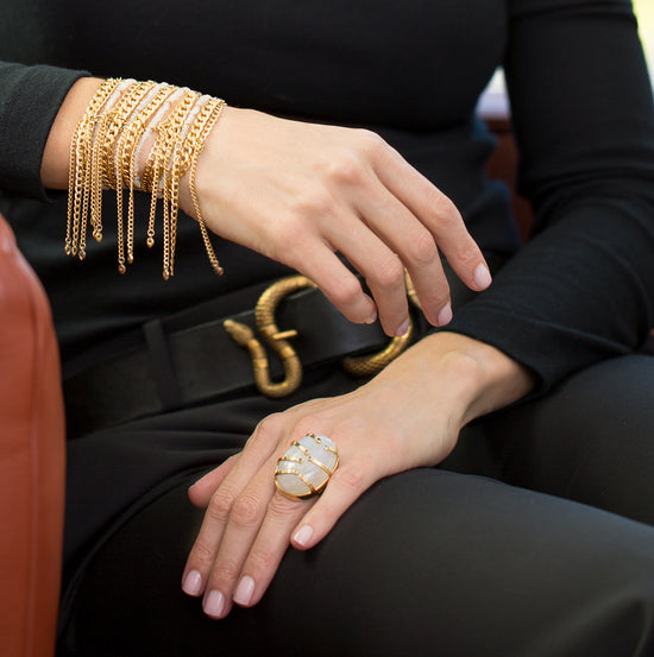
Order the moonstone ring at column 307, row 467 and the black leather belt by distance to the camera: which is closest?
moonstone ring
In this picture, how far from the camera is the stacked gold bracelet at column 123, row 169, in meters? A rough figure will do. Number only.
0.54
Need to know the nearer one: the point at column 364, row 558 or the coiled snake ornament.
point at column 364, row 558
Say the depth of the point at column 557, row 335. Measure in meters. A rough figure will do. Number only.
0.63
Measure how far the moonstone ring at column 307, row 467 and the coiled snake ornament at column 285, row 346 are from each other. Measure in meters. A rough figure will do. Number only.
0.12
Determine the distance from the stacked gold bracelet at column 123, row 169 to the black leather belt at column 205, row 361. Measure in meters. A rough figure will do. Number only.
0.14
